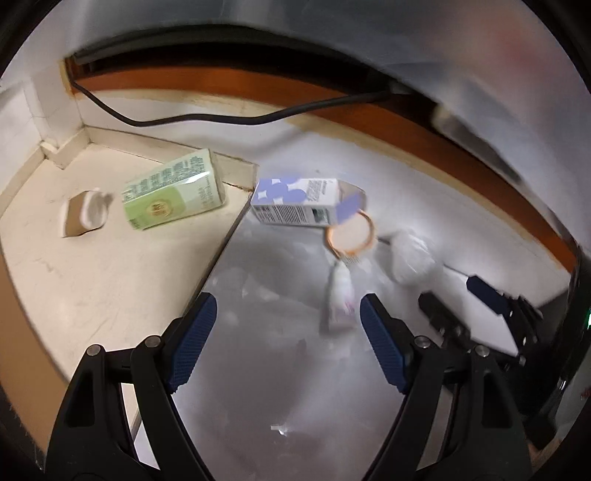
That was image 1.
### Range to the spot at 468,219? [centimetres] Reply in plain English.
The camera depth at the spot at 468,219 is 20.3 centimeters.

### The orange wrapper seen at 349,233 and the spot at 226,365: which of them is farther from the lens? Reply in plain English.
For the orange wrapper seen at 349,233 versus the spot at 226,365, the deeper object is the orange wrapper seen at 349,233.

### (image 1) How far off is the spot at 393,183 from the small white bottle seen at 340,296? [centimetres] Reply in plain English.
The Euclidean distance from the small white bottle seen at 340,296 to the spot at 393,183 measures 13.5 centimeters.

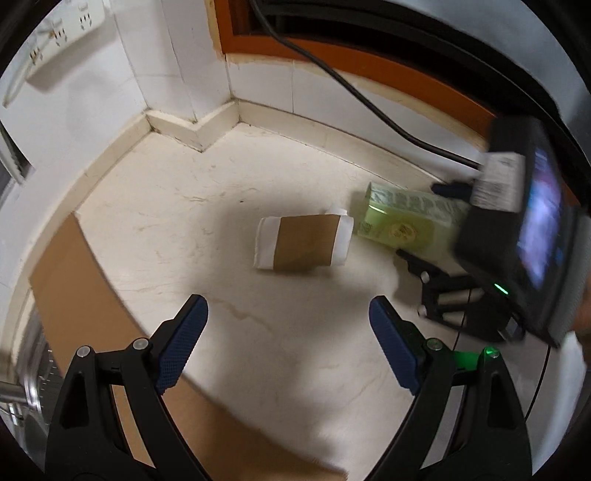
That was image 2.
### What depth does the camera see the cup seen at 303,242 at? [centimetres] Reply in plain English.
The range from the camera to the cup seen at 303,242 is 22.0 centimeters.

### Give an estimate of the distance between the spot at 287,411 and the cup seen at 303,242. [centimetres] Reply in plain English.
The straight-line distance between the spot at 287,411 and the cup seen at 303,242 is 16.7 centimeters.

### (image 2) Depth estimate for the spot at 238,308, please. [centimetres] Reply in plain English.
The camera is separated from the spot at 238,308 by 21.7 centimeters.

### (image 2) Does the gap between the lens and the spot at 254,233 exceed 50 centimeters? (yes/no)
No.

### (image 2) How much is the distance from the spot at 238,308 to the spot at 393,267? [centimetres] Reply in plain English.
The distance of the spot at 238,308 from the spot at 393,267 is about 17.2 centimeters.

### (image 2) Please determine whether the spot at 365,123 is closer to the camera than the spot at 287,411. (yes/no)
No.

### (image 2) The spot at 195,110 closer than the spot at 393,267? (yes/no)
No.

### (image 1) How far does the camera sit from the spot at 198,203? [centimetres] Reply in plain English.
The spot at 198,203 sits 23.6 centimeters from the camera.

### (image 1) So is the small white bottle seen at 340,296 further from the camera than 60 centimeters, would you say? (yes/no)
No.

